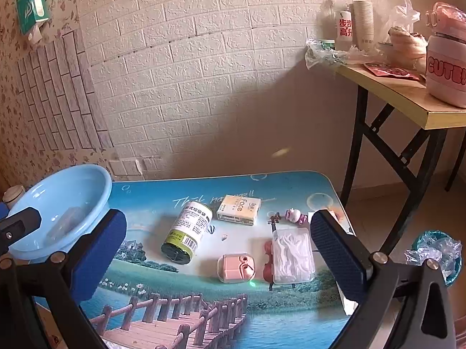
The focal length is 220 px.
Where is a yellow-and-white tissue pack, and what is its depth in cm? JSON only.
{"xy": [238, 209], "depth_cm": 34.3}
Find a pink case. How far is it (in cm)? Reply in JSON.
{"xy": [236, 268], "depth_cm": 24.1}
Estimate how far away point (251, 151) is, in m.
0.91
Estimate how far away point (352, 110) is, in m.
0.76
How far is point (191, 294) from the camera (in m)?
0.24
